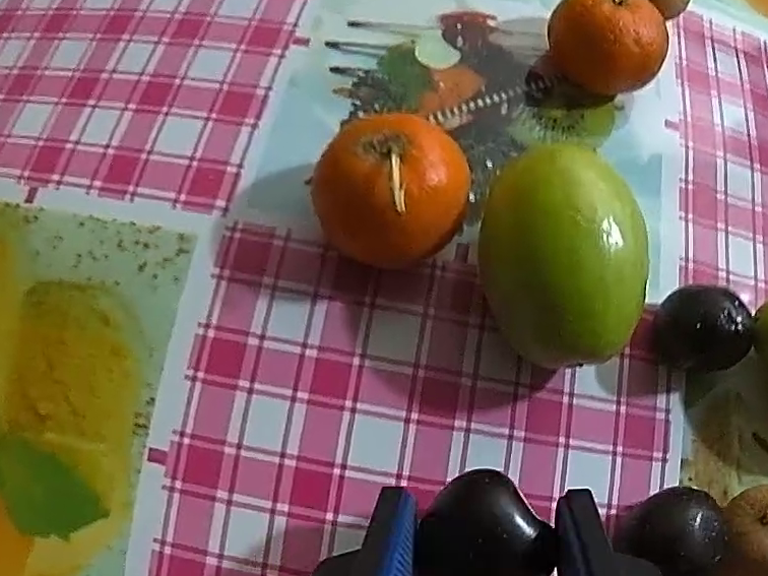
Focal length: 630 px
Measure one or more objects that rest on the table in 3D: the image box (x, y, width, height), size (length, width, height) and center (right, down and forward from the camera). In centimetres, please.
green oval fruit: [477, 143, 172, 225]; [4.5, 3.4, 3.5]; [3.7, -0.4, 13.9] cm

